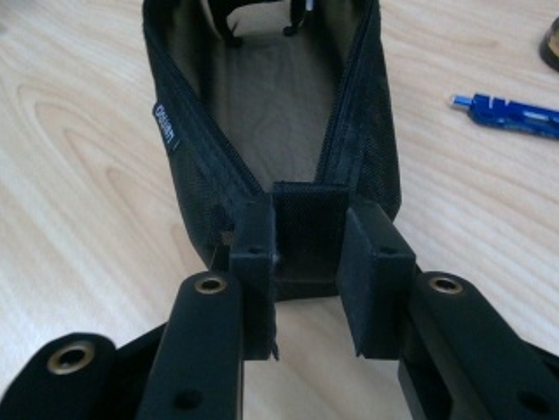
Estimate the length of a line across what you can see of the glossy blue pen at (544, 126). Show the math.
Physical span ≈ 1.5 cm
Endpoints: (542, 138), (548, 109)
Span in pixels = sqrt((548 - 542)^2 + (138 - 109)^2) = 30 px
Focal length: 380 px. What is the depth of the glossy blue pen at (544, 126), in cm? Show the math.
Depth = focal length * physical span / span in pixels = 380 * 1.5 / 30 = 19.0 cm
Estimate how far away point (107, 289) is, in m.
0.173
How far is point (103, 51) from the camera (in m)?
0.279
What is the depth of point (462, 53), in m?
0.240
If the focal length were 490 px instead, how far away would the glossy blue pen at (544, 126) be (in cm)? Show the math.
Depth = focal length * physical span / span in pixels = 490 * 1.5 / 30 = 24.5 cm
